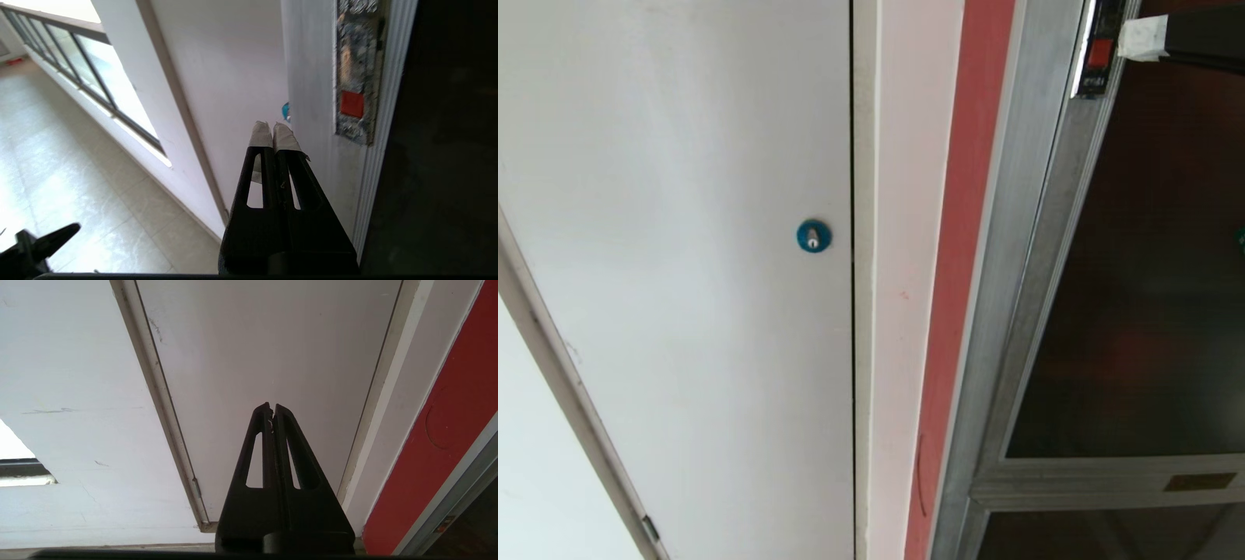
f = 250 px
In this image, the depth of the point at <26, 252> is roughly 47.3 cm.
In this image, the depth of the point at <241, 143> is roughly 77.1 cm.
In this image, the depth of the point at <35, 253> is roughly 48.0 cm.
